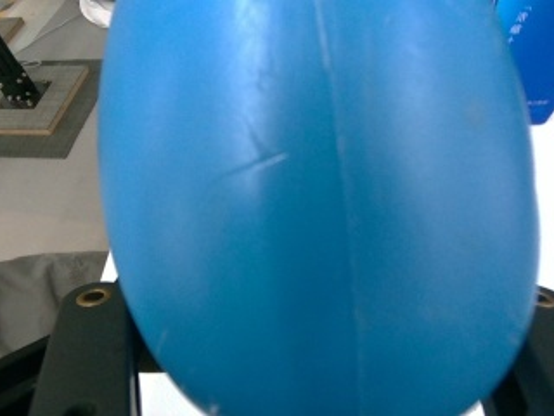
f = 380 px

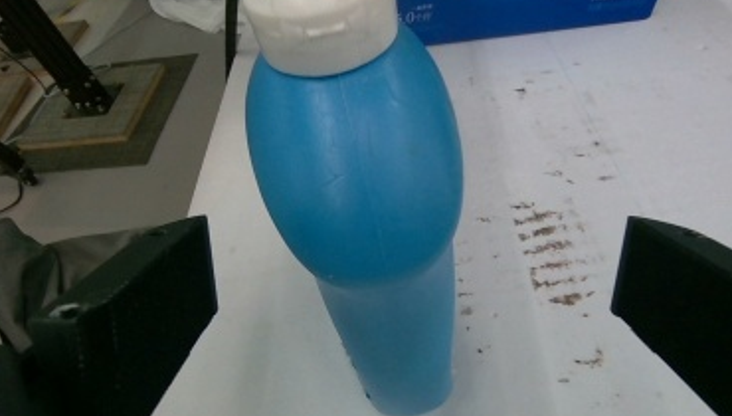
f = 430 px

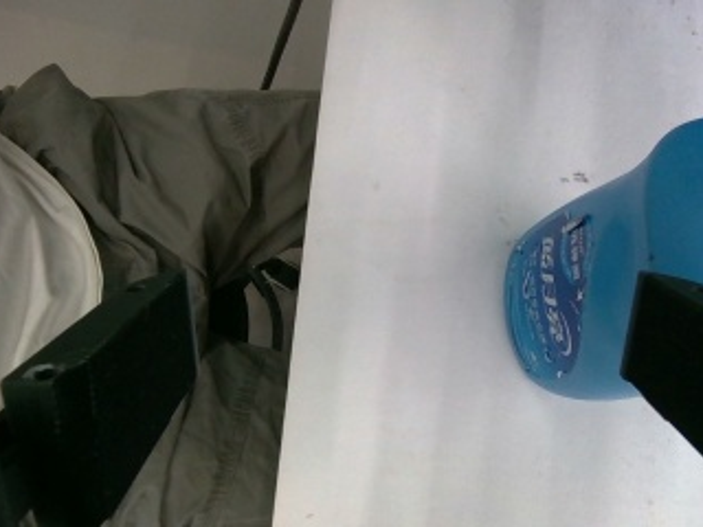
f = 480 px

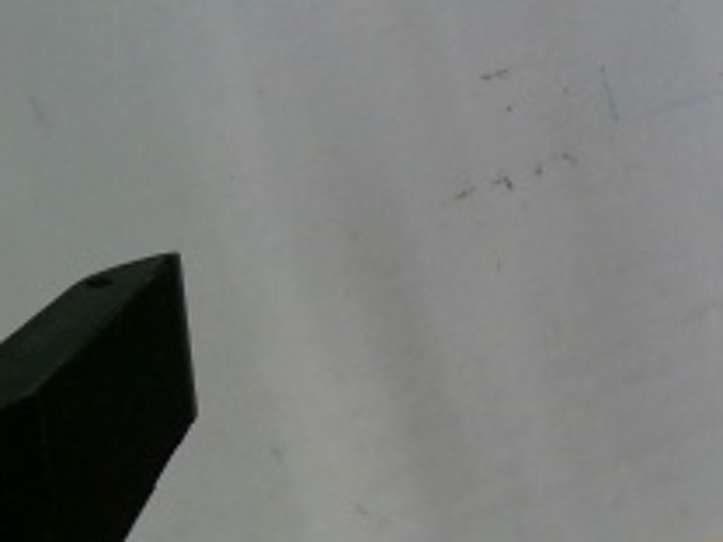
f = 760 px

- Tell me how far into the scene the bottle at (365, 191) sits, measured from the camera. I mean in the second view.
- roughly 9.1 centimetres
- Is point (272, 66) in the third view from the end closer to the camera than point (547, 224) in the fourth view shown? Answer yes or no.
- yes
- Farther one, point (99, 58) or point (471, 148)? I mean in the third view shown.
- point (99, 58)
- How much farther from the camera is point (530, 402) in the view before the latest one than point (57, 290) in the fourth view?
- 6.7 centimetres
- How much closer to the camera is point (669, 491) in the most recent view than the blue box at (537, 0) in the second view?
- 15.8 centimetres
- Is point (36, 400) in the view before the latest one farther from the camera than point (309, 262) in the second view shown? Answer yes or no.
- no
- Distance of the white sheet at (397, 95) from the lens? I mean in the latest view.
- roughly 19.0 centimetres
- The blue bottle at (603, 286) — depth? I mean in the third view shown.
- roughly 15.7 centimetres
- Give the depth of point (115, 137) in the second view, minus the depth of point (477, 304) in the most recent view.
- 121.2 centimetres
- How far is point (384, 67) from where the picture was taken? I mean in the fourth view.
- roughly 18.9 centimetres
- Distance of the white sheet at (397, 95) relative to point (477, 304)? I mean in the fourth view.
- roughly 5.8 centimetres
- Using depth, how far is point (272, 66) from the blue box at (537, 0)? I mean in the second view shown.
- roughly 34.7 centimetres
